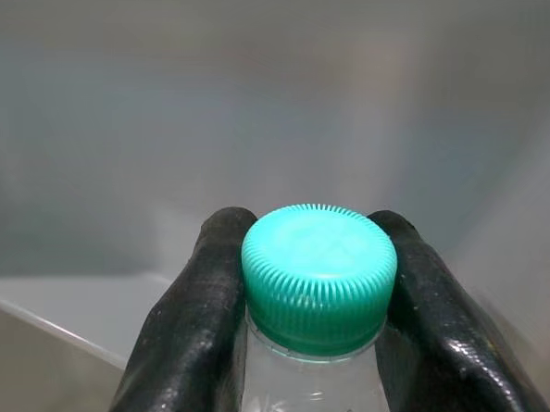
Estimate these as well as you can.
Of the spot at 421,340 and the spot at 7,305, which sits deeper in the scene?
spot at 7,305
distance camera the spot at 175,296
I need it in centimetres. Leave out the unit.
6.2
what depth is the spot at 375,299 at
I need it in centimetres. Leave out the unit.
6.4
